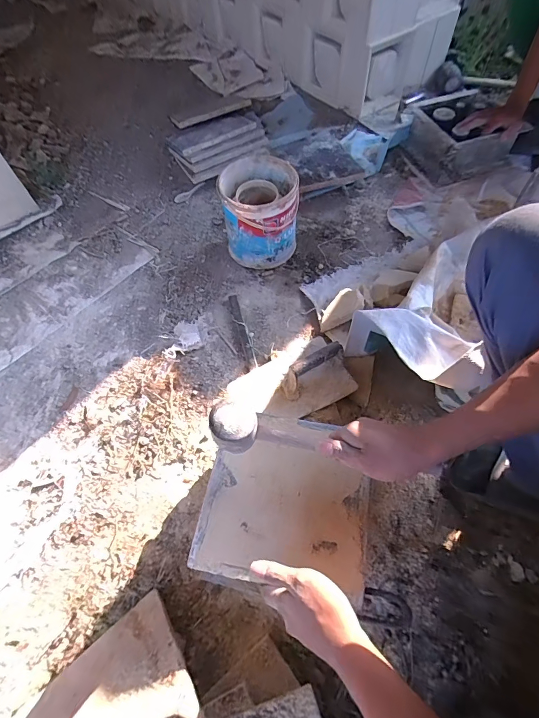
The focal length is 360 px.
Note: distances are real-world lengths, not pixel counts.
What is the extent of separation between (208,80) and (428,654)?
5.705 ft

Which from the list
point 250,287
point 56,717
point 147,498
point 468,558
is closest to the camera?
point 56,717

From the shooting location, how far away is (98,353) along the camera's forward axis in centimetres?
80.7

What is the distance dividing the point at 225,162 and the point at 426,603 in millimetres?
1128

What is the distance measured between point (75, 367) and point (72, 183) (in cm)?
69.1

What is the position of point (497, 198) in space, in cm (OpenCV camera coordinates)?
(64.7, -45.5, 100.8)

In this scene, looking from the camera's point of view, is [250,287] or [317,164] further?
[317,164]

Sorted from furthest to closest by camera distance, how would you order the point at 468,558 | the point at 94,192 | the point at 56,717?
1. the point at 94,192
2. the point at 468,558
3. the point at 56,717

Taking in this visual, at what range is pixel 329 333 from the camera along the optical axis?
803 millimetres

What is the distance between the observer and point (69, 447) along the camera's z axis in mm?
698

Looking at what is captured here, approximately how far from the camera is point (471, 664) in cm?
50.3

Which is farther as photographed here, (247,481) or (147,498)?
(147,498)

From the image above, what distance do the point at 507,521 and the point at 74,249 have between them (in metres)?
1.18

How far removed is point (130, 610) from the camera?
55.0cm

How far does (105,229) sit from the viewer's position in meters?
1.03

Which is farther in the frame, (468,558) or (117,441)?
(117,441)

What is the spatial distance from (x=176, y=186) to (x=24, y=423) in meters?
0.77

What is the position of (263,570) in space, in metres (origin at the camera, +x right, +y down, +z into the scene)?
(-0.006, 0.238, 0.401)

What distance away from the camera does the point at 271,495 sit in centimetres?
50.3

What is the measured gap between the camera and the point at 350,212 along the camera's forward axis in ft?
3.34

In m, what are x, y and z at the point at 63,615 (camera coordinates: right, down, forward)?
(-0.326, 0.405, 0.561)

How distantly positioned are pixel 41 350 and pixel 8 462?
261 mm

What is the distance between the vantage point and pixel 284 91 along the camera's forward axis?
1.25 meters
